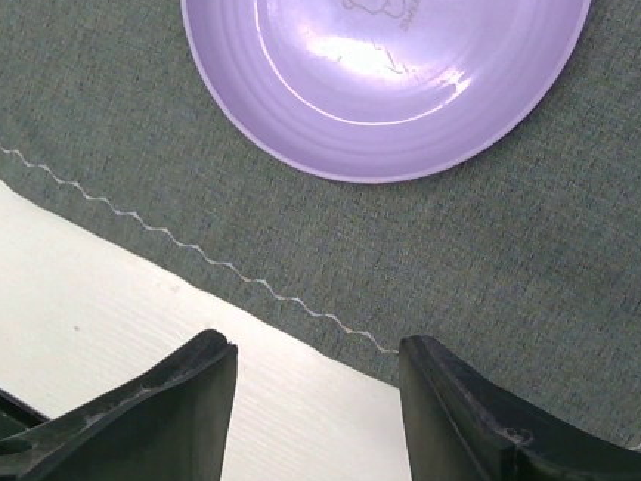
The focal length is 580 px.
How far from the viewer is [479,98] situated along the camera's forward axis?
0.950ft

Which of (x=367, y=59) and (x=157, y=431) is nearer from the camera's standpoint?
(x=157, y=431)

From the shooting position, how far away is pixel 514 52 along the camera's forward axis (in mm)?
284

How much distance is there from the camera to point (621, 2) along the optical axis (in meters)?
0.28

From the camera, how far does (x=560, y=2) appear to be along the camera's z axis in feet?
0.89

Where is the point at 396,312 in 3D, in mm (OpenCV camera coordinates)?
(42, 40, 320)

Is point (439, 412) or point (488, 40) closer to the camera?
point (439, 412)

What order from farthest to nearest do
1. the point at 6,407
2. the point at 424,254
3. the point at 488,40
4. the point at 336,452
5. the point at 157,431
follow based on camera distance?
the point at 6,407 → the point at 336,452 → the point at 424,254 → the point at 488,40 → the point at 157,431

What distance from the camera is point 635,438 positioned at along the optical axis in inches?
11.66

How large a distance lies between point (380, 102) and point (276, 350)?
0.499ft

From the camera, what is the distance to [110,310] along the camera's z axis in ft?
1.20

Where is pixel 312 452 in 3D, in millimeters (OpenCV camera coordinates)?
(-5, 127, 342)

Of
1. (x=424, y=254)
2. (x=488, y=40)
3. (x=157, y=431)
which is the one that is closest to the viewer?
(x=157, y=431)

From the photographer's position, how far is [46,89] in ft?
1.18

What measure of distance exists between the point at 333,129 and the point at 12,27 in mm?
213

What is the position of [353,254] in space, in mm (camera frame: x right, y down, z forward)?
(19, 8, 323)

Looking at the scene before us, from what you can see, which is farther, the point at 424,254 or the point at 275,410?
the point at 275,410

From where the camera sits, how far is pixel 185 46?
1.093 ft

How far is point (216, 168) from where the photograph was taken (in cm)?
33.7

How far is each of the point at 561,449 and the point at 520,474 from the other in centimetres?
1.3

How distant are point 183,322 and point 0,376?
5.84 inches

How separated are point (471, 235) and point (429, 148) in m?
0.05

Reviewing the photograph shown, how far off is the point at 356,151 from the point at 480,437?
9.33 inches
